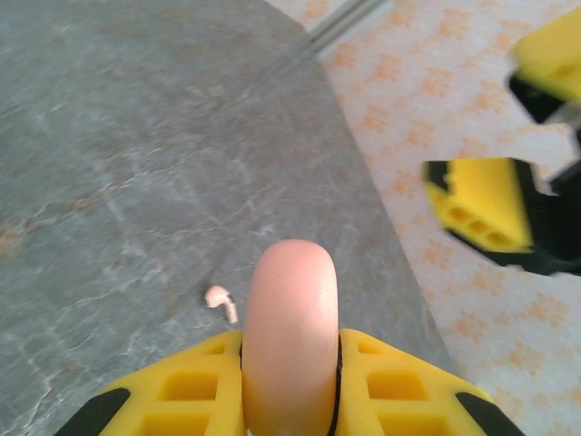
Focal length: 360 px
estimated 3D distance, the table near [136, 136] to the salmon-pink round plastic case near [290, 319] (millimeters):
242
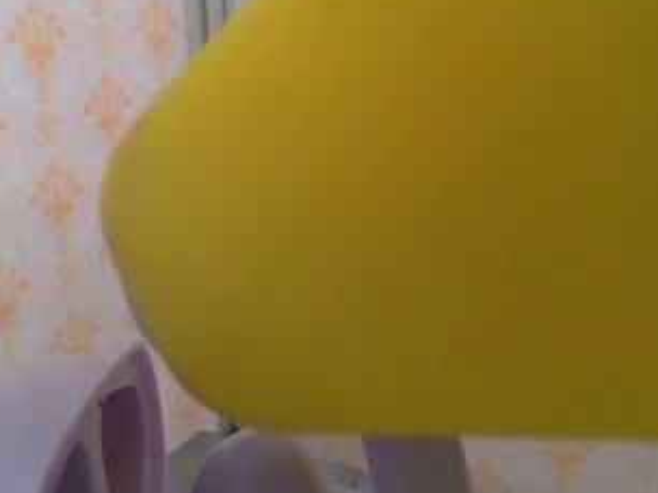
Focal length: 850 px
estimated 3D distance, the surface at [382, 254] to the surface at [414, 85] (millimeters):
7
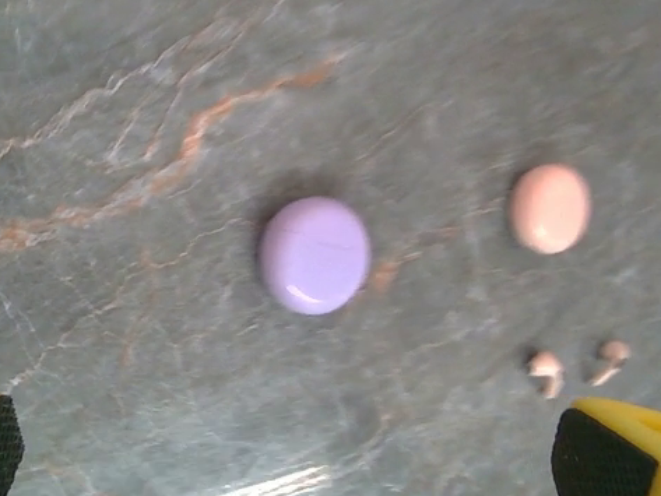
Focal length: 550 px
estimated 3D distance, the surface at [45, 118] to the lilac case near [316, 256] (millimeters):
114
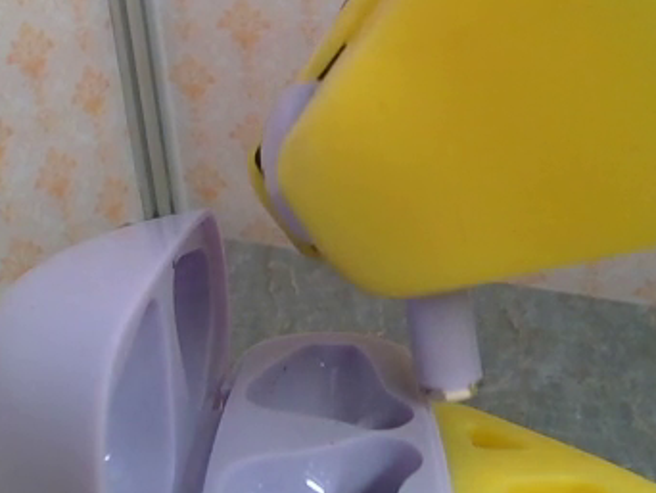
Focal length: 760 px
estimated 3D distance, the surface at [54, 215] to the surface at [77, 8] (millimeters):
208
